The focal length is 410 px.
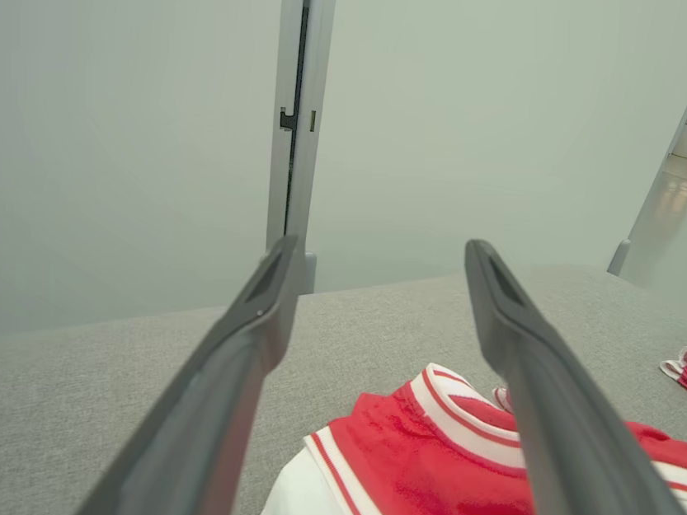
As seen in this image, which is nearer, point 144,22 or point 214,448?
point 214,448

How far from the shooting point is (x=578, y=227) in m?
1.087

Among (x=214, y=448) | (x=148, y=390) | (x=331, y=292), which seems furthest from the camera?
(x=331, y=292)

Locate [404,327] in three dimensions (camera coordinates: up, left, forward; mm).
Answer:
(-68, -60, 396)

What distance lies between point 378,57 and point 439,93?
0.479 feet

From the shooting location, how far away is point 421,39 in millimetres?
664

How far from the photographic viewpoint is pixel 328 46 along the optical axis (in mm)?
616

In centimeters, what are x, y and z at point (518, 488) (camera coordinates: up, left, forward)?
(-11.7, -8.8, 20.3)

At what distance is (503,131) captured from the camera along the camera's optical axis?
825mm

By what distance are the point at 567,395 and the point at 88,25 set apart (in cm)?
64.3

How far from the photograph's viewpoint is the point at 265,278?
9.1 cm

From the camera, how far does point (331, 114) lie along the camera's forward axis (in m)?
0.672

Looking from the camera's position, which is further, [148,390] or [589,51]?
[589,51]

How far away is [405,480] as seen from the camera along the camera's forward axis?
0.224m

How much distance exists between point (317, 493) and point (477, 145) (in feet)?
2.503

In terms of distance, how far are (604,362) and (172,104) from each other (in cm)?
62.8

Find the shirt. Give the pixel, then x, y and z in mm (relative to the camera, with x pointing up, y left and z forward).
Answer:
[422, 458], at (-113, -45, 231)

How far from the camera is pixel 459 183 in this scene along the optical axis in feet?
2.796
